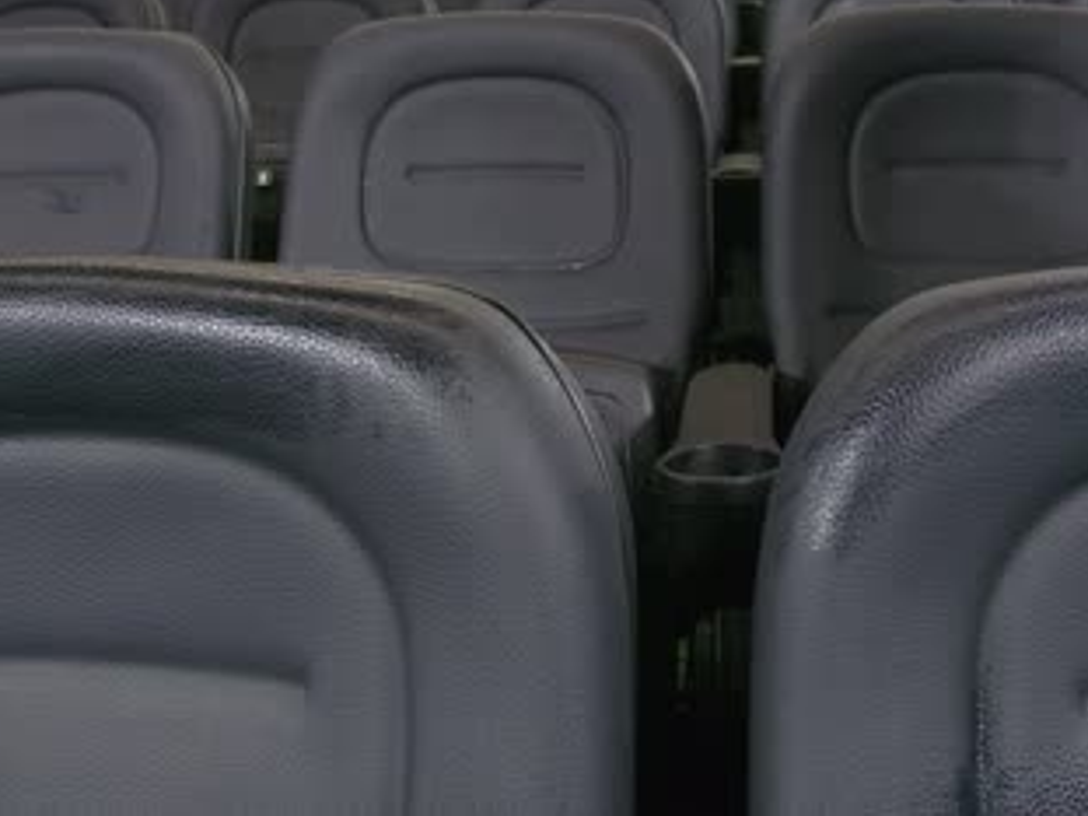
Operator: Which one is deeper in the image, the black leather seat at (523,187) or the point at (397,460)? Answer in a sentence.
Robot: It would be the black leather seat at (523,187).
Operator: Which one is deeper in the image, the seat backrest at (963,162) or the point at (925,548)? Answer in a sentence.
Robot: It would be the seat backrest at (963,162).
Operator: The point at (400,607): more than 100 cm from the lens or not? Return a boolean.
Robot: true
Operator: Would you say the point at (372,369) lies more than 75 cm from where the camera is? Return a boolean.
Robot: true
